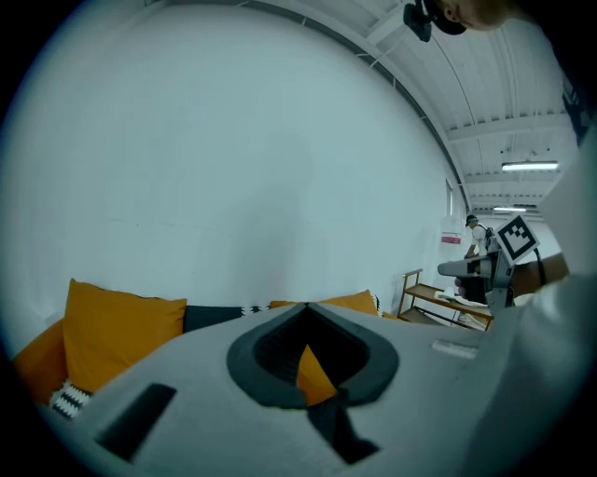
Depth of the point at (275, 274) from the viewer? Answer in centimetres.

Roughly 55.3 cm.

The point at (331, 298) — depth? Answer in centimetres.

Roughly 67.7 cm.

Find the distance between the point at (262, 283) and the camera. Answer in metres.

Roughly 0.533 m.

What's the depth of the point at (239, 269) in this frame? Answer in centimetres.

Roughly 49.4 cm.

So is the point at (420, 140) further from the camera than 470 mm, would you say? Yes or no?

Yes.

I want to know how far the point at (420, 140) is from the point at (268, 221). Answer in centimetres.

Roughly 184.1 cm.

